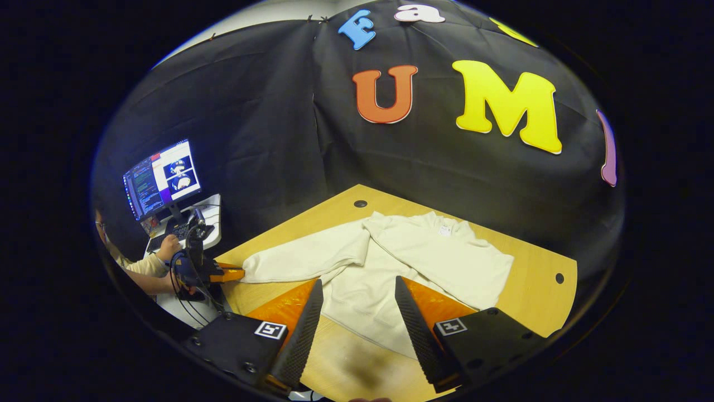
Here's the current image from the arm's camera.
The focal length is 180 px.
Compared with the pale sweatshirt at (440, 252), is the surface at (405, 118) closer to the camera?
No.
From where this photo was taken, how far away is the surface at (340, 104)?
About 74.7 centimetres.
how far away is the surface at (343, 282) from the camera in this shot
About 38.0 centimetres.
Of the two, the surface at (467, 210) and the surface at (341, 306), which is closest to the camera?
The surface at (341, 306).
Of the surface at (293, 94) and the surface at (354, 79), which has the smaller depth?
The surface at (354, 79).
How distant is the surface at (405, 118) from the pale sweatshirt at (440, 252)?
About 53.8 centimetres.
